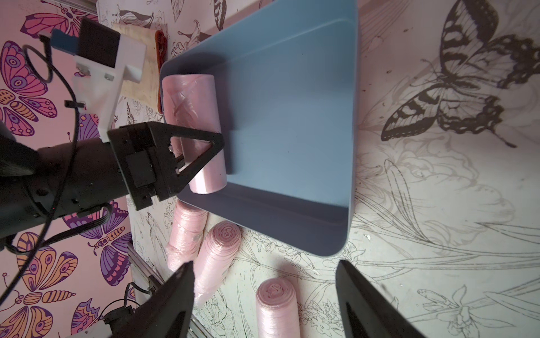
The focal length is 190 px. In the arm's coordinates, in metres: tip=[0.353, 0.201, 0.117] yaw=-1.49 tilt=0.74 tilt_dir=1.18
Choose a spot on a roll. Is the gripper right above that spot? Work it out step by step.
Roll: pixel (190, 102)
Spot straight below the gripper: (339, 209)
Error right in the picture ≈ -0.164 m
Error up in the picture ≈ 0.099 m
Picture right, in the arm's axes = (cos(yaw), sin(yaw)) = (cos(-1.49), sin(-1.49)) = (0.081, -0.997)
Picture up, in the arm's axes = (-sin(yaw), cos(yaw)) = (0.997, 0.081)
Move = error right · picture right + error up · picture up = -0.164 · (0.081, -0.997) + 0.099 · (0.997, 0.081) = (0.085, 0.172) m
Target = tip + move = (0.353, 0.201) + (0.085, 0.172) = (0.438, 0.373) m
Length of the move = √(0.085² + 0.172²) = 0.192 m
Lined up (within 0.02 m)? 0.192 ≥ 0.02, so no
